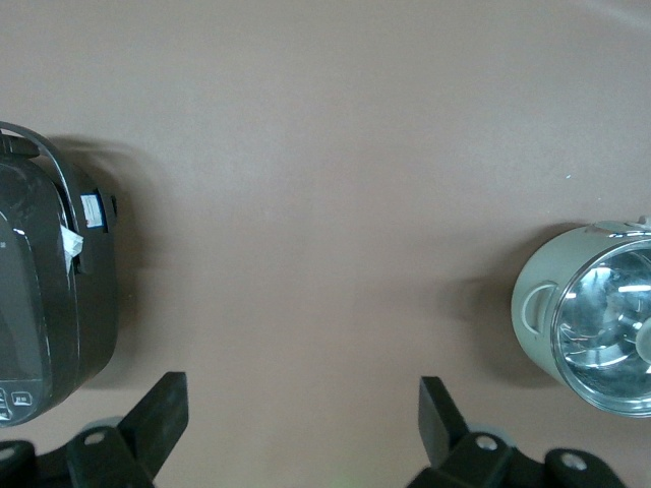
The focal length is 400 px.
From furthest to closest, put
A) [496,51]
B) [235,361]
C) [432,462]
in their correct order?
[235,361], [496,51], [432,462]

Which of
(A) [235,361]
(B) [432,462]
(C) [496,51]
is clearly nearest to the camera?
(B) [432,462]

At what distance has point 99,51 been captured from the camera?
58.8 centimetres

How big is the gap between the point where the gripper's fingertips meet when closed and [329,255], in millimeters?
469

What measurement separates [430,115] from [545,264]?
10.84 inches

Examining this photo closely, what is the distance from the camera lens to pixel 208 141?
60.6cm

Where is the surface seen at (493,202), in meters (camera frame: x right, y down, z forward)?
(0.259, -0.071, 0.615)

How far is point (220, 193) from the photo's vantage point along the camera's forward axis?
61.8 centimetres

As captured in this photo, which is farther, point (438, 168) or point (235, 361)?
point (235, 361)

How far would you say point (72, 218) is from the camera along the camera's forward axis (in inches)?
19.38

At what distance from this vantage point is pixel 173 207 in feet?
2.039

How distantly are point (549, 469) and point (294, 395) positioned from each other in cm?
61.3

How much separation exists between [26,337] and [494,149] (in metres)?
0.680

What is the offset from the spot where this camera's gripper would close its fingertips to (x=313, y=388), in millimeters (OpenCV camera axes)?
(-15, 175, 501)

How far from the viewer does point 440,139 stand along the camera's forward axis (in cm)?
60.2

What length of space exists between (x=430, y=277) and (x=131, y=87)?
54.9 centimetres

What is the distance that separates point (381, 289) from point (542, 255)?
9.58 inches

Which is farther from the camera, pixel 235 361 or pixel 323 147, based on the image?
pixel 235 361

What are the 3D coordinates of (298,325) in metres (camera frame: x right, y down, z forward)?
(-0.049, 0.127, 0.648)

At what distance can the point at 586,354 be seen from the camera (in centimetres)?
59.1

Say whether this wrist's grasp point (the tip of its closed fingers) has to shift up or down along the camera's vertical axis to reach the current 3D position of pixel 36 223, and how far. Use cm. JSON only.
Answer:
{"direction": "up", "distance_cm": 9.2}

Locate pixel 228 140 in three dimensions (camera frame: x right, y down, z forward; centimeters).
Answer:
(-15.4, -16.6, 60.5)

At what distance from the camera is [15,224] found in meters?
0.448

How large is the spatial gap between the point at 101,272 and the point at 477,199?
568 mm

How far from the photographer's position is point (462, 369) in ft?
2.153

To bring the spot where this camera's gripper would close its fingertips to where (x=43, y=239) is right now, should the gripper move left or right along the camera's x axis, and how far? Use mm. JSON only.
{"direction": "left", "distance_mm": 329}

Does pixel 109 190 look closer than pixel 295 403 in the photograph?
Yes
